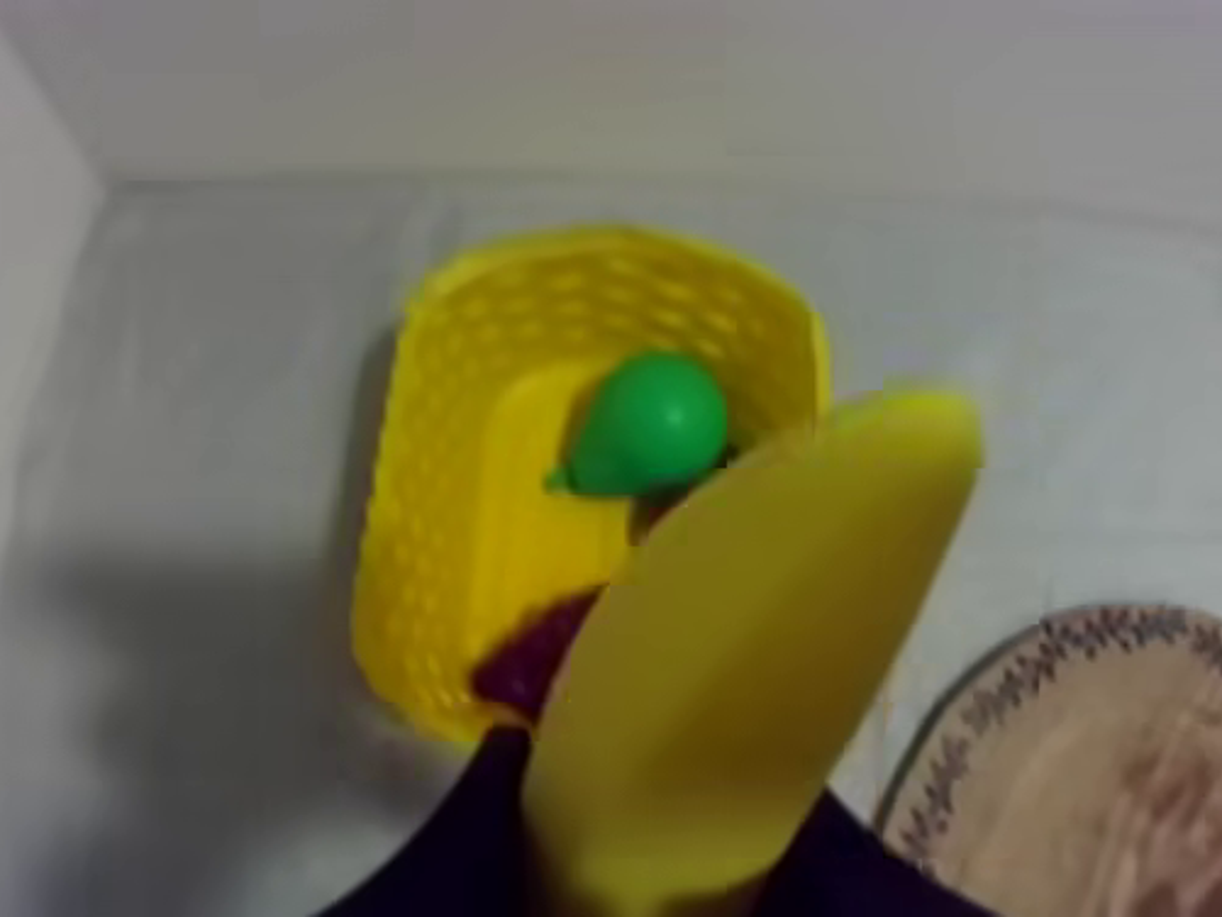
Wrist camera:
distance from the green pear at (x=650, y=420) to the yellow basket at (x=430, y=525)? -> 11.9 cm.
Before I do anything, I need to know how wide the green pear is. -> 7.7 cm.
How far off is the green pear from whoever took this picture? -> 46.1 cm.
